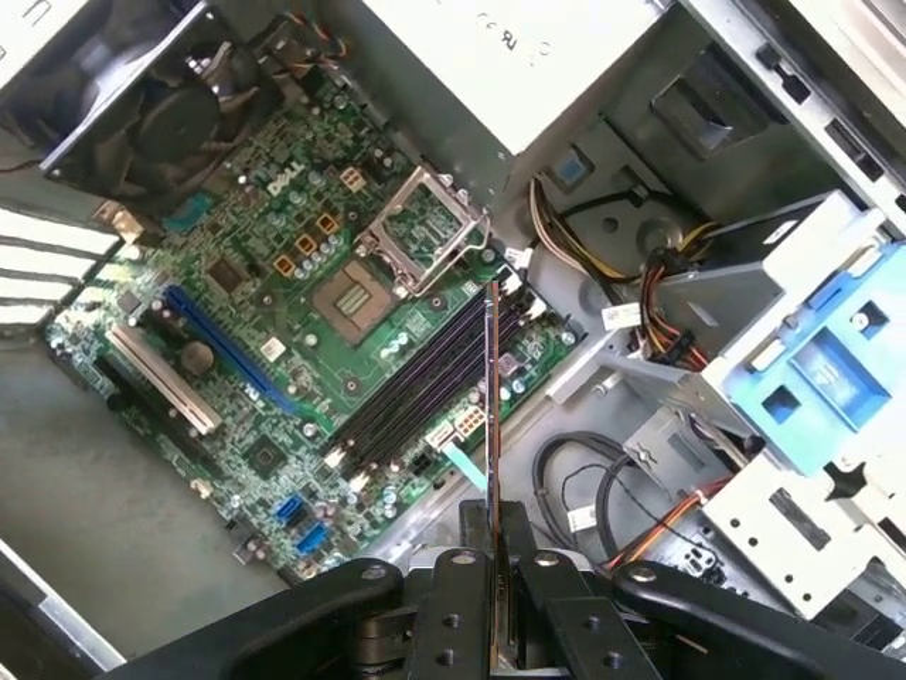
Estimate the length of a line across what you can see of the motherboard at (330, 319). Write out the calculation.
True size ≈ 24.8 cm
Opposite edges: (176, 468), (461, 194)
Apparent size = √((461 − 176)² + (468 − 194)²) = 395 px
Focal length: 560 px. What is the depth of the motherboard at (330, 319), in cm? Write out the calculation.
Distance from the camera = focal length × true size / apparent size = 560 × 24.8 / 395 = 35.2 cm
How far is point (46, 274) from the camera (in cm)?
31.8
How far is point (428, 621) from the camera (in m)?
0.089
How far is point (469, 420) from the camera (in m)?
0.344
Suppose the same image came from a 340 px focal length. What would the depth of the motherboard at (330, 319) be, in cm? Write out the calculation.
Distance from the camera = focal length × true size / apparent size = 340 × 24.8 / 395 = 21.3 cm
